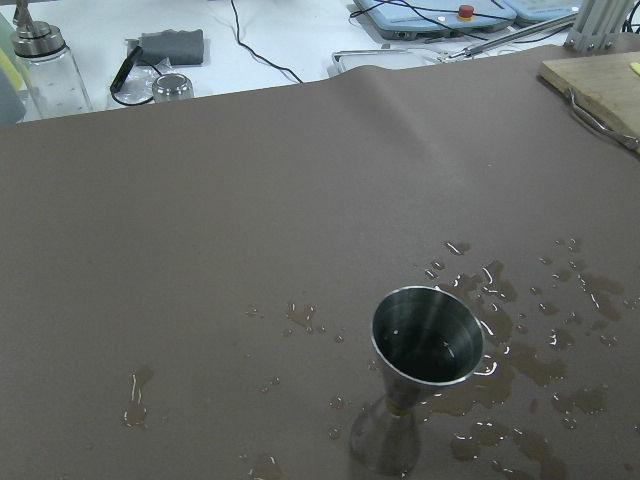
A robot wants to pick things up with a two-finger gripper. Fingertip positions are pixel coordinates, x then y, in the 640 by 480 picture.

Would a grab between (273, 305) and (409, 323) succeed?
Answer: No

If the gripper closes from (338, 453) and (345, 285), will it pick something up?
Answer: No

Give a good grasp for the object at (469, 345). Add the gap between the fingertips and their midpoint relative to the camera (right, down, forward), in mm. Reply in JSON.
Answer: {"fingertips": [[345, 334], [492, 396]], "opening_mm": 69, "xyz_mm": [43, 55, 211]}

